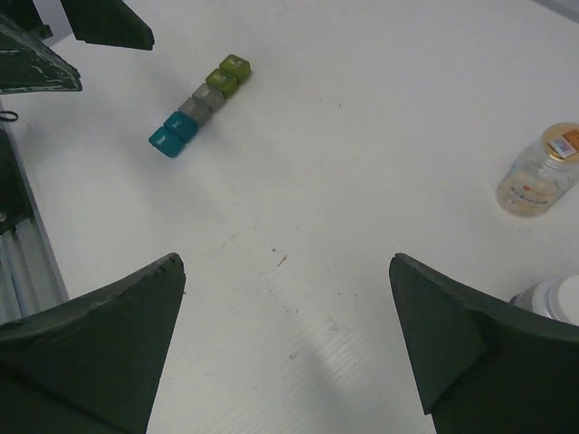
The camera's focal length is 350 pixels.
3D distance between the surface at (437, 290) and the surface at (476, 81) = 42.0cm
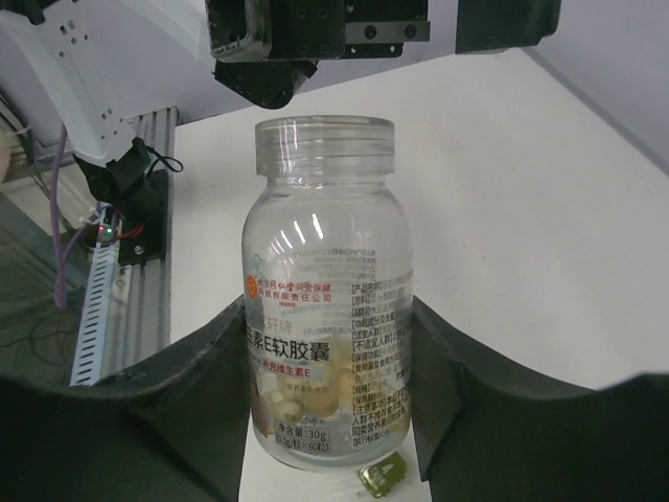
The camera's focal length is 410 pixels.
3D distance between the surface at (453, 290) and the surface at (217, 334) = 43.0cm
